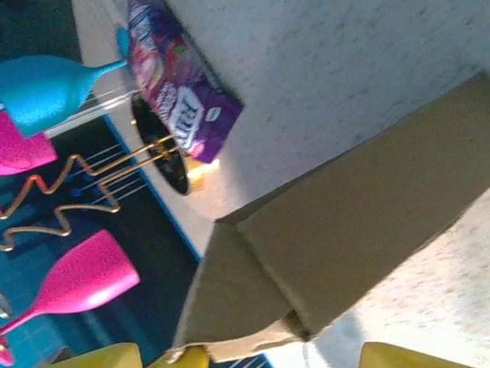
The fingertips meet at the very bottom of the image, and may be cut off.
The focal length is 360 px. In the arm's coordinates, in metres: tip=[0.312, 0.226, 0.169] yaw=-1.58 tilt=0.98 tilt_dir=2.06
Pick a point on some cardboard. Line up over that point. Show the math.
Cardboard: at (291, 259)
Spot straight below the gripper: (350, 284)
Gap right in the image ≈ -0.014 m
Gap up in the image ≈ 0.005 m
Image right, in the arm's axes = (cos(yaw), sin(yaw)) = (cos(-1.58), sin(-1.58)) = (-0.009, -1.000)
Image up, in the arm's axes = (-sin(yaw), cos(yaw)) = (1.000, -0.009)
Move = gap right * image right + gap up * image up = -0.014 * (-0.009, -1.000) + 0.005 * (1.000, -0.009) = (0.005, 0.014) m
New position = tip + move = (0.312, 0.226) + (0.005, 0.014) = (0.317, 0.240) m
Distance to move = sqrt(0.005^2 + 0.014^2) = 0.015 m
Lined up to begin with (within 0.02 m)? 0.015 < 0.02, so yes
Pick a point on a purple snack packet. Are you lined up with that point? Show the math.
Purple snack packet: at (175, 81)
Spot straight below the gripper: (350, 284)
Gap right in the image ≈ -0.278 m
Gap up in the image ≈ -0.081 m (measured in the arm's xy plane; from this camera angle, the point appears above the landing spot)
Image right, in the arm's axes = (cos(yaw), sin(yaw)) = (cos(-1.58), sin(-1.58)) = (-0.009, -1.000)
Image up, in the arm's axes = (-sin(yaw), cos(yaw)) = (1.000, -0.009)
Move = gap right * image right + gap up * image up = -0.278 * (-0.009, -1.000) + (-0.081) * (1.000, -0.009) = (-0.078, 0.279) m
New position = tip + move = (0.312, 0.226) + (-0.078, 0.279) = (0.234, 0.505) m
Distance to move = sqrt((-0.078)^2 + 0.279^2) = 0.290 m
Lined up (within 0.02 m)? 0.290 >= 0.02, so no
